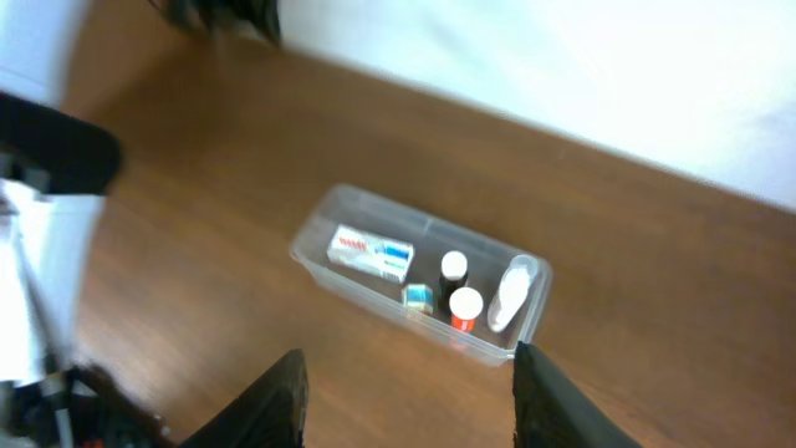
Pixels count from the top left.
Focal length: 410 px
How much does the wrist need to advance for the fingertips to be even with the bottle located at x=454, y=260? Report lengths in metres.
0.352 metres

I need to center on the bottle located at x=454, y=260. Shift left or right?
right

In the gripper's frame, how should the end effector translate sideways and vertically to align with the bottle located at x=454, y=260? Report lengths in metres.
right by 0.069 metres, down by 0.172 metres

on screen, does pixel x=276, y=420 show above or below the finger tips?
below

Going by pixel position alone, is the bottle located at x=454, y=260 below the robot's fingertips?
no

